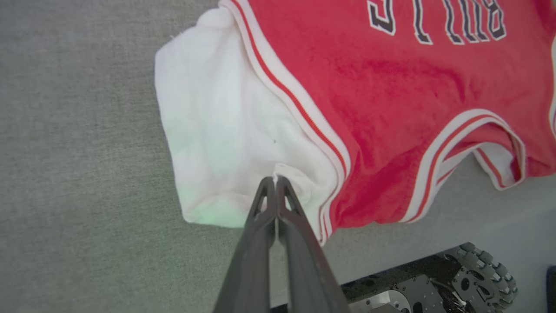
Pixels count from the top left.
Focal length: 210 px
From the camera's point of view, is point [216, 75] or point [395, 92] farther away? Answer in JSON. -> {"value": "point [395, 92]"}
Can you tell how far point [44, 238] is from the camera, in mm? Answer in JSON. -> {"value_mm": 105}
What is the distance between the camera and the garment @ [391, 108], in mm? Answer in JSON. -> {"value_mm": 141}
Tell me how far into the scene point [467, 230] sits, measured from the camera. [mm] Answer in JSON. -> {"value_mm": 184}
